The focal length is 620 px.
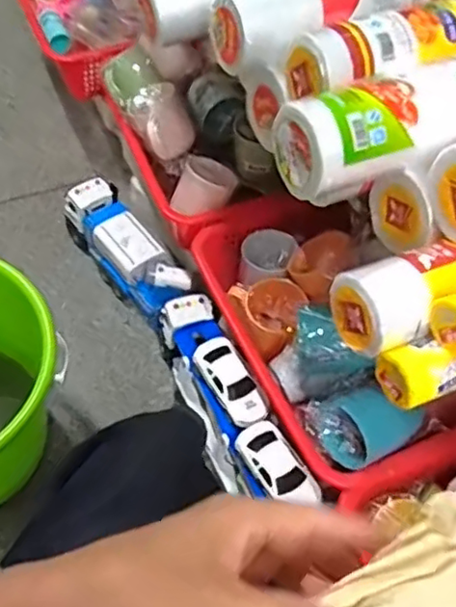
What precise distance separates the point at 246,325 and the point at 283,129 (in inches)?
15.63

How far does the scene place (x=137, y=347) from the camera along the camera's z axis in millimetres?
1089

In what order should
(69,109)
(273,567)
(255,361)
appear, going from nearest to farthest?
(273,567), (255,361), (69,109)

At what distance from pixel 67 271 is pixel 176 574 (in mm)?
952

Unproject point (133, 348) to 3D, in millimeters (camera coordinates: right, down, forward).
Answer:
(-168, 79, 1086)

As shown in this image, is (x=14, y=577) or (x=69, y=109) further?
(x=69, y=109)

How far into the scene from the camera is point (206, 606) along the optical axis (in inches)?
10.35

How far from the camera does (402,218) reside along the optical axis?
1.978 ft

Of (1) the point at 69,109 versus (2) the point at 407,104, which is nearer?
(2) the point at 407,104

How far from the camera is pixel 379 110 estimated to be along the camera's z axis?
1.699ft

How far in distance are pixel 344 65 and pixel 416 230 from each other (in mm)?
161

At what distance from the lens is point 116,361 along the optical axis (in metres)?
1.065

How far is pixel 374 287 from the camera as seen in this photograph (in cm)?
51.6

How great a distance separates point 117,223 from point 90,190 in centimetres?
9.2

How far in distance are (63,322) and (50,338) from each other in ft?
1.135

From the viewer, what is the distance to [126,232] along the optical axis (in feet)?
3.606

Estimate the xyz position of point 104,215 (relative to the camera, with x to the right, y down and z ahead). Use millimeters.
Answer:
(-228, -163, 1131)

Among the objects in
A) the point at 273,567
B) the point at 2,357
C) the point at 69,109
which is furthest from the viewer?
the point at 69,109

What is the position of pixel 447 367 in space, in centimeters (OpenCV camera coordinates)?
(17.2, 5.1, 51.1)

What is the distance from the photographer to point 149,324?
43.72 inches

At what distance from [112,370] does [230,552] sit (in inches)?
31.67

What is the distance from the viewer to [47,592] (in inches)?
10.21
